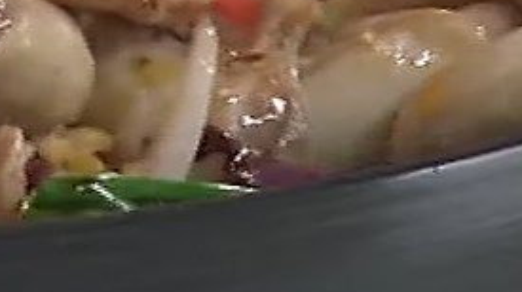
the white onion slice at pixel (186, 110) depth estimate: 571 millimetres.
